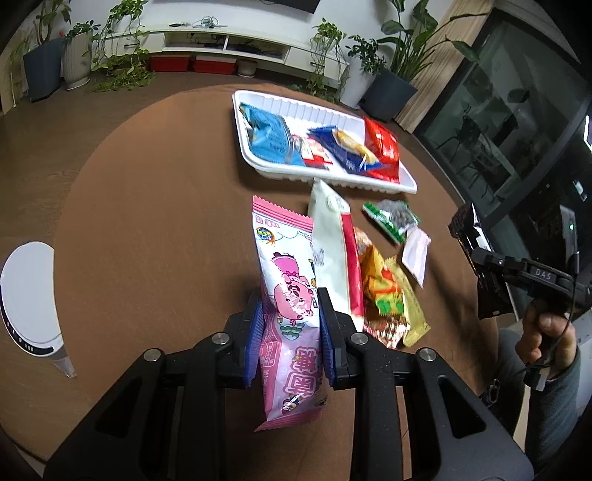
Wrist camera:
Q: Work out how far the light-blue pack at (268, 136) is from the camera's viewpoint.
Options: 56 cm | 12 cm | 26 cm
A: 26 cm
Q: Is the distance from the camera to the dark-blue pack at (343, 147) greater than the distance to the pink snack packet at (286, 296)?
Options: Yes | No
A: Yes
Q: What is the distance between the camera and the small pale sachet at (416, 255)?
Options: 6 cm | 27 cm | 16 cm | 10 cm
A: 27 cm
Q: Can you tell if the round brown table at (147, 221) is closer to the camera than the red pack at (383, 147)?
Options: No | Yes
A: Yes
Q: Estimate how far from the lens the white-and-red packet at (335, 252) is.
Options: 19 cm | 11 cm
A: 19 cm
